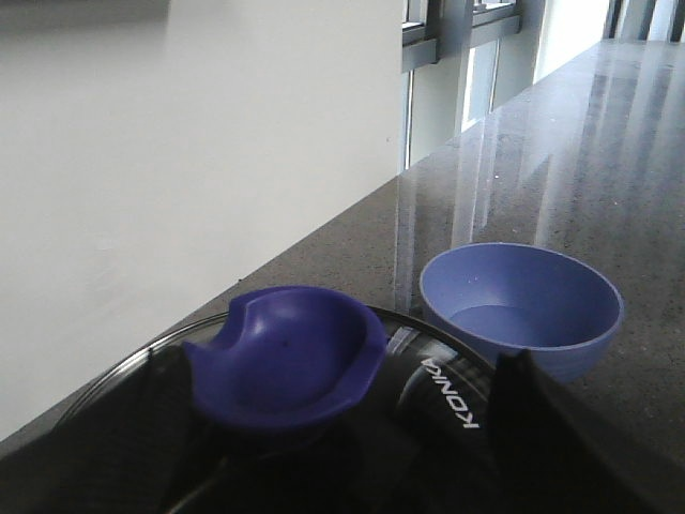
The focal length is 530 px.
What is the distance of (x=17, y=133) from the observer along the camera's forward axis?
332 millimetres

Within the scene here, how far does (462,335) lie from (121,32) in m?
0.32

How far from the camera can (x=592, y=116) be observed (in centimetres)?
106.0

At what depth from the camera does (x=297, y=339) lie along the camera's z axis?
0.17m

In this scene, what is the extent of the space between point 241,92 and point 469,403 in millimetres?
379

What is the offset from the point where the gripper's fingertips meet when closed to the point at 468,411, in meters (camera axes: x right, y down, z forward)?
(0.044, 0.028, 0.069)

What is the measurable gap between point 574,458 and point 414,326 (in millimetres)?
152

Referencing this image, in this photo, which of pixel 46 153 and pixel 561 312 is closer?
pixel 46 153

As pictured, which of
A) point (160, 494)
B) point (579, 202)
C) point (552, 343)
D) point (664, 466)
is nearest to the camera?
point (664, 466)

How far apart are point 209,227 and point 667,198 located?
0.60 meters

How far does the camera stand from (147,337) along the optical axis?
1.487 feet

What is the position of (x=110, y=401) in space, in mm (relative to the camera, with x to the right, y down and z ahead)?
(-36, 26, 83)

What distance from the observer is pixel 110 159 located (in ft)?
1.28

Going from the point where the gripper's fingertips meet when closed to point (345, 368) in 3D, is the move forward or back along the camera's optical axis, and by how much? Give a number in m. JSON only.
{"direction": "forward", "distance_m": 0.041}

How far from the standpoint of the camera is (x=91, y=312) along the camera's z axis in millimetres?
402

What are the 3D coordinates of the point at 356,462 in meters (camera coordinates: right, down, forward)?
(0.004, 0.070, 0.165)

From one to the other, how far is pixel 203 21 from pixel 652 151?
75.5 cm

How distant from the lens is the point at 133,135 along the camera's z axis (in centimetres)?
40.0

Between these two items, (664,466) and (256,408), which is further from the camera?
(256,408)

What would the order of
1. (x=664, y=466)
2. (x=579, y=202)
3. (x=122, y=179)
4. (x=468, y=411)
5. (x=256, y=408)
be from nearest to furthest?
1. (x=664, y=466)
2. (x=256, y=408)
3. (x=468, y=411)
4. (x=122, y=179)
5. (x=579, y=202)

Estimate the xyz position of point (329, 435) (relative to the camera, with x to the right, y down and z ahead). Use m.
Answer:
(-0.005, 0.065, 0.173)

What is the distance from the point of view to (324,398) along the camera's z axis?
144 millimetres

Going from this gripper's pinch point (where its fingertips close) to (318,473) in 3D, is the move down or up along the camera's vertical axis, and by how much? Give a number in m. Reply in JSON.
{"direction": "down", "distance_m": 0.040}

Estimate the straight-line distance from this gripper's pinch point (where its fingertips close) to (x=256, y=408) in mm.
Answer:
39

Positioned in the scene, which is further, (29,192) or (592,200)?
(592,200)

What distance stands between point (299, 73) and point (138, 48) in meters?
0.19

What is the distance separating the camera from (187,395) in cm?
11.3
